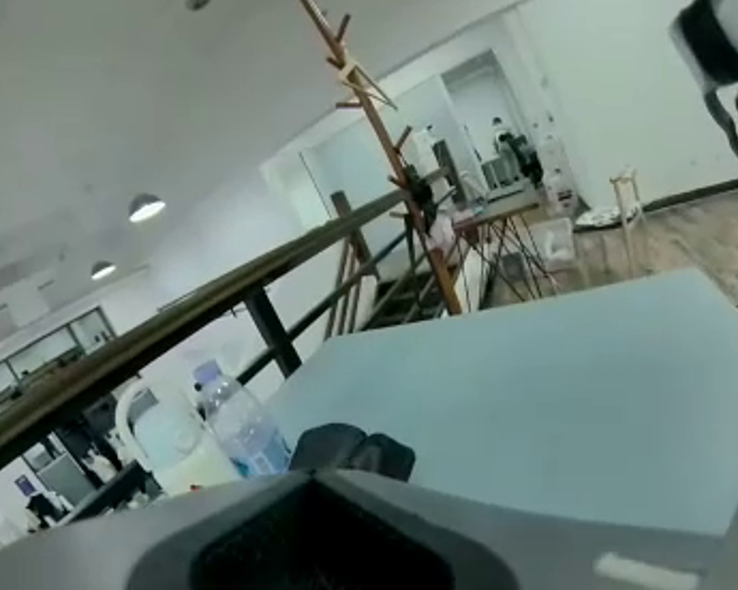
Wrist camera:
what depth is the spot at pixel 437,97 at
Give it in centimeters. approx. 461.1 cm
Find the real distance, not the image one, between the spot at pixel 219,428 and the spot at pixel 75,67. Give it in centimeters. approx. 380.2 cm
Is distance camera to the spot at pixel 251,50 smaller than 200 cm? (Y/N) N
